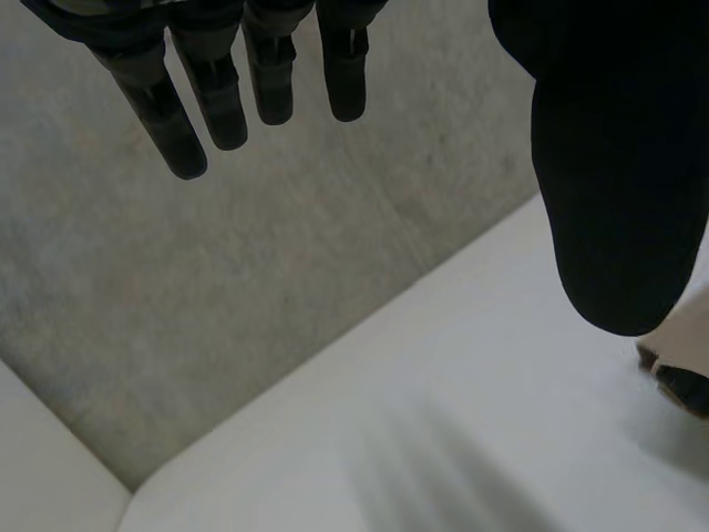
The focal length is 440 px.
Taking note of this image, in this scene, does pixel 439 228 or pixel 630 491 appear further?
pixel 439 228

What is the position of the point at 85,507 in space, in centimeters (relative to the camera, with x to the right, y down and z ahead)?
(-34.2, 30.1, 54.6)

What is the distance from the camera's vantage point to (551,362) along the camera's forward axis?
35.1 cm

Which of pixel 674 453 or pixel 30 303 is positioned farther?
pixel 30 303

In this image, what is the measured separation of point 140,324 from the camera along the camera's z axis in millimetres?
627

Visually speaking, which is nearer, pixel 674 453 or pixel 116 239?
pixel 674 453

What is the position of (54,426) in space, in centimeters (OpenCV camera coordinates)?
(-41.6, 21.6, 59.5)

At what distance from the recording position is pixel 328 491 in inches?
14.70

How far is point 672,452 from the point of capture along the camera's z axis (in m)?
0.236

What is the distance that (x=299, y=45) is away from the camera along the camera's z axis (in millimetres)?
622

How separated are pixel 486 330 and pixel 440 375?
7.0cm

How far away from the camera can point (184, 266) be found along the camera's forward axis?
0.629 m

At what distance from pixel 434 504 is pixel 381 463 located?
0.253ft

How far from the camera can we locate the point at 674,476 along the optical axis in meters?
0.226

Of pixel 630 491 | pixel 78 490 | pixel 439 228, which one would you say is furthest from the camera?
pixel 439 228

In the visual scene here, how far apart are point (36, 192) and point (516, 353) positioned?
62.6 cm

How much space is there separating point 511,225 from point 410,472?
45.6cm

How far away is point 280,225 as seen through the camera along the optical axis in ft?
2.135

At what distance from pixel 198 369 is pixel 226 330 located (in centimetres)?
7.2

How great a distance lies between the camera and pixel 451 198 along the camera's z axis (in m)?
0.703

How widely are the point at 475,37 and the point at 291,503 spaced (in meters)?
0.685

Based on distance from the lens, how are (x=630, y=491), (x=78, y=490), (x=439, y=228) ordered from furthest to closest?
(x=439, y=228) → (x=78, y=490) → (x=630, y=491)

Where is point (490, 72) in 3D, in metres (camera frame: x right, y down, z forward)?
(0.214, -0.313, 0.686)
